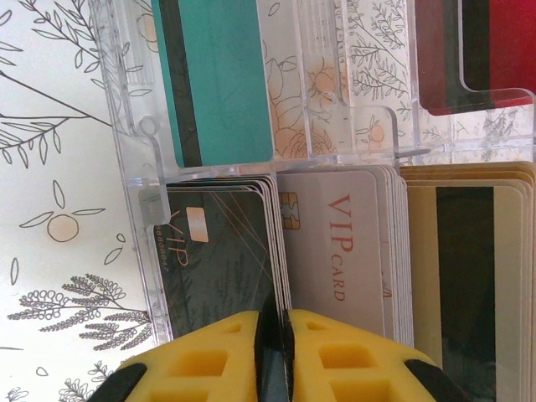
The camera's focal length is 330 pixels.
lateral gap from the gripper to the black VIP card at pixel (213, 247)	2 cm left
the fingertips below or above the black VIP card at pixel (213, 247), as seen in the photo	below
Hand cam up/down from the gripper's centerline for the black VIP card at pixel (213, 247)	up
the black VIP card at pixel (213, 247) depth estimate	10 cm
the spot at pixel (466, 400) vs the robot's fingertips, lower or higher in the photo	lower
